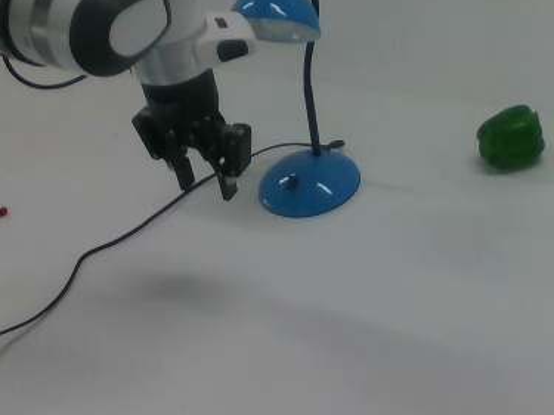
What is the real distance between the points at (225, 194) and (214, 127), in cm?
9.6
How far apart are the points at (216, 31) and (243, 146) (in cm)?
13.7
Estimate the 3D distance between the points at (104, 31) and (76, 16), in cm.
2.5
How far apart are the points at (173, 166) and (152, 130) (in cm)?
4.6
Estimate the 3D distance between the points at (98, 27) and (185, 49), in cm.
12.8
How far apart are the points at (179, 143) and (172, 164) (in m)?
0.038
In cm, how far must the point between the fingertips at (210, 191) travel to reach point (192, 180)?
2.9
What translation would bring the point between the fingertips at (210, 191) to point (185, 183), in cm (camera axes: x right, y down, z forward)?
-2.9, -0.9, -0.1
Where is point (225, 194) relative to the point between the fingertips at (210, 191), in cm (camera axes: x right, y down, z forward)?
2.2, 0.2, -2.6
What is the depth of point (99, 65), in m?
0.783
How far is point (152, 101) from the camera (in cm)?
92.7
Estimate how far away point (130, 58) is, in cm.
79.7
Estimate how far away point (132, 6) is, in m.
0.782
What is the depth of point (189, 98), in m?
0.921
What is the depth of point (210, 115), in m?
0.950
